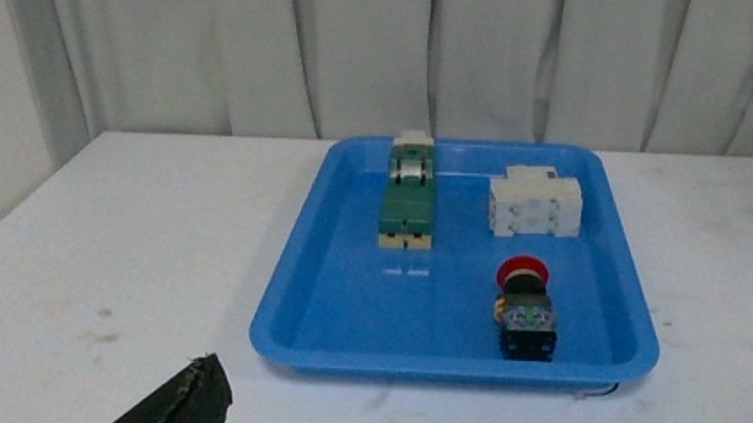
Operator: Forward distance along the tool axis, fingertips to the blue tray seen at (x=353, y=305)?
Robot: 34.6 centimetres
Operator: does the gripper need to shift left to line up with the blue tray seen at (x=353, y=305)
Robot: yes
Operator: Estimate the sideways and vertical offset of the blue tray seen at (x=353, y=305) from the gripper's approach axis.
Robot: 7.0 centimetres to the left, 25.1 centimetres down
